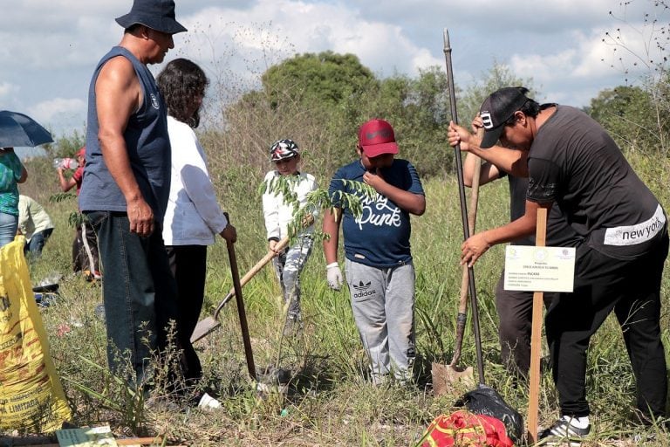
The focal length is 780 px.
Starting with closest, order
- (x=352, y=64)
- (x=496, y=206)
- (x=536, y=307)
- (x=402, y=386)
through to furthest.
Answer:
(x=536, y=307)
(x=402, y=386)
(x=496, y=206)
(x=352, y=64)

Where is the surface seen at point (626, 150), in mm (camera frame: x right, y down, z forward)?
(3889, -971, 10352)

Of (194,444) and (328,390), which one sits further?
(328,390)

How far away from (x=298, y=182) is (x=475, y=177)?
1.28 metres

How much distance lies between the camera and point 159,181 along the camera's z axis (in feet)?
13.4

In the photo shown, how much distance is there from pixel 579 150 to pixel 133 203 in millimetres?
2180

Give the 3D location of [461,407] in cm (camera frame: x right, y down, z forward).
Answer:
(66, 95, 404)

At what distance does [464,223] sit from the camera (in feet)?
14.6

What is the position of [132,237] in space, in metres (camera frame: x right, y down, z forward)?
(-1.02, 0.07, 3.91)

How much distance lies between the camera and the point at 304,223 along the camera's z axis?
4285 millimetres

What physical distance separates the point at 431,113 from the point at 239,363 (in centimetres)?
1682

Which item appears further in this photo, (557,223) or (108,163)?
(557,223)

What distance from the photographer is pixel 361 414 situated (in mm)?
4176

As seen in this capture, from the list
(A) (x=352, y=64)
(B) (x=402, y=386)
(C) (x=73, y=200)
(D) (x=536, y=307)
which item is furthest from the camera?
(A) (x=352, y=64)

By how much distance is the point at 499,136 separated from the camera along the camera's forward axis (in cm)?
399

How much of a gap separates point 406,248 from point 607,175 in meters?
1.38

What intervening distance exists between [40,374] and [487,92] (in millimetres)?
17338

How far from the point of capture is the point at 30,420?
357cm

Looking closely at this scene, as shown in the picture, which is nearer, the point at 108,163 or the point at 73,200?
the point at 108,163

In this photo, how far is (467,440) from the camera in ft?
11.3

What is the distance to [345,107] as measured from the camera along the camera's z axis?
16.7m

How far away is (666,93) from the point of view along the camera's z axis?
6629mm

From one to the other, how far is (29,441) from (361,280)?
6.82ft
